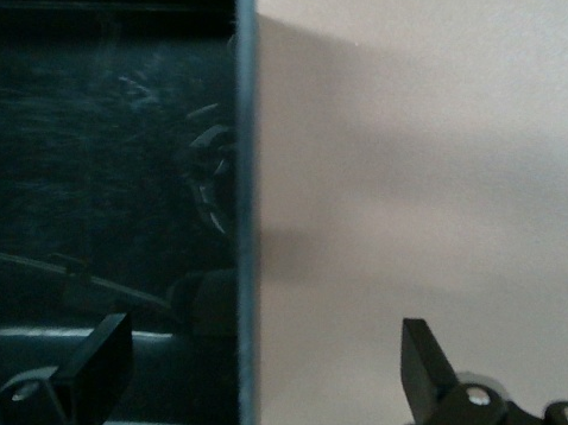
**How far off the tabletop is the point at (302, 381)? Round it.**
0 cm

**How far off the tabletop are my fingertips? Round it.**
7 cm

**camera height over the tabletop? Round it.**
22 cm

